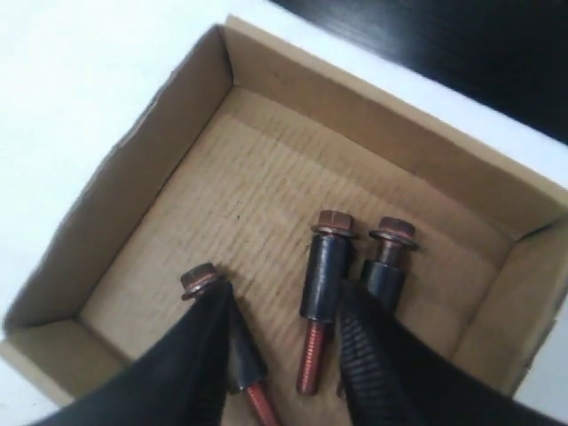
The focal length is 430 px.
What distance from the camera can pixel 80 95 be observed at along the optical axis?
0.221m

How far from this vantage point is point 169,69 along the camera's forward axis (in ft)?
0.723

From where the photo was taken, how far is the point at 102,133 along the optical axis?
8.48 inches

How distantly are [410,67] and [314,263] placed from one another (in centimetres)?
10.9

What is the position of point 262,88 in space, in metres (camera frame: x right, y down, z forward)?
(-0.011, -0.050, 0.207)

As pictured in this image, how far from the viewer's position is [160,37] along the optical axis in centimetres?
22.5

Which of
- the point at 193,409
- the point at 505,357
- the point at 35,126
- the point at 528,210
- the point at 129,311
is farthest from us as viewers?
the point at 35,126

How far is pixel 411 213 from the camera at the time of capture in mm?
197

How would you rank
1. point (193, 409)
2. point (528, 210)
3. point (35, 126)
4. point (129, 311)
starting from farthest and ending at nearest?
point (35, 126)
point (129, 311)
point (528, 210)
point (193, 409)

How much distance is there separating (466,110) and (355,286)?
13.3 cm

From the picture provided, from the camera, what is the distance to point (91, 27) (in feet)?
0.751

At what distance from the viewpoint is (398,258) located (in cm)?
18.3

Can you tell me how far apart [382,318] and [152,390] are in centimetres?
5.0

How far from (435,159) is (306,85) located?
0.202 ft

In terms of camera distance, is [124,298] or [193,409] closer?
[193,409]

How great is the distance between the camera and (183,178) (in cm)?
20.7

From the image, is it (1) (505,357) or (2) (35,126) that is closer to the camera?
(1) (505,357)

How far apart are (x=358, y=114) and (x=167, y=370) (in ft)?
0.443

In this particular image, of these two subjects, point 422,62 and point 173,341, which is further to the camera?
point 422,62

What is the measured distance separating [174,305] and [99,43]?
0.457 ft

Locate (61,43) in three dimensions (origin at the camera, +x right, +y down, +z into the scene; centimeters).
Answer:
(-11.6, -7.8, 22.8)

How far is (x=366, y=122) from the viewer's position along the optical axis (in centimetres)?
18.4

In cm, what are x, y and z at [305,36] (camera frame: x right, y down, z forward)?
(1.1, -7.9, 22.1)
